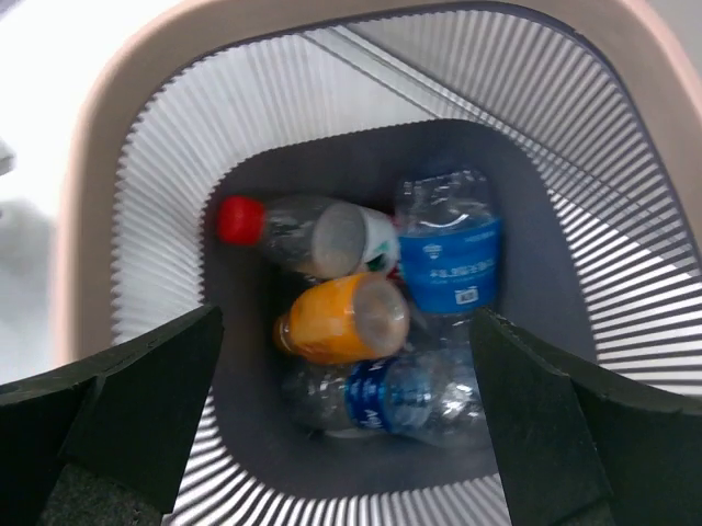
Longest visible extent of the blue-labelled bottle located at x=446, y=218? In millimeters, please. 126 millimeters
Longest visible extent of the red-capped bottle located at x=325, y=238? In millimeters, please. 137 millimeters
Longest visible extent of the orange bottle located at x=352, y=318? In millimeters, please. 108 millimeters
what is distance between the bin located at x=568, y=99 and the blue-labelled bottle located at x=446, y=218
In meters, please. 0.117 meters
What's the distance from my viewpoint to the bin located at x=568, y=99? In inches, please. 8.4 inches
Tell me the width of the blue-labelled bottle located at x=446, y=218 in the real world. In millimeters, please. 71 millimeters
